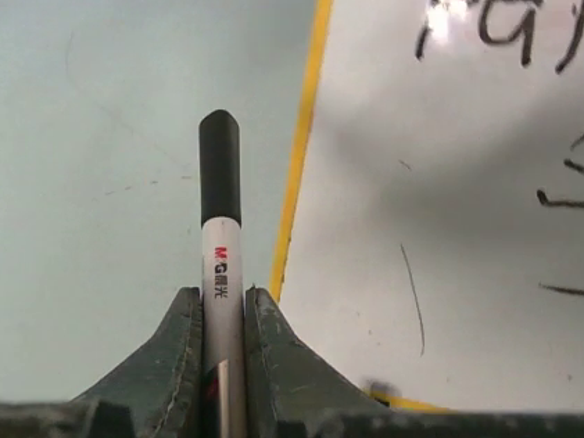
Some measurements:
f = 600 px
The camera's distance to the whiteboard @ column 469, row 272 is greater than its distance to the marker @ column 219, row 216 by 98 millimeters.
Along the camera's viewing axis, point column 531, row 6 is 209 millimeters out.
Looking through the camera, point column 501, row 111 is about 225 millimeters away.
Point column 335, row 259 lies at roughly 261 millimeters from the camera.
As far as I can tell, point column 47, row 315 is 319 millimeters from the camera.
Of the pair point column 52, row 83 and point column 187, row 347, the one farther out is point column 52, row 83.
The distance of point column 187, row 347 from the whiteboard @ column 469, row 272 is about 179 millimeters.
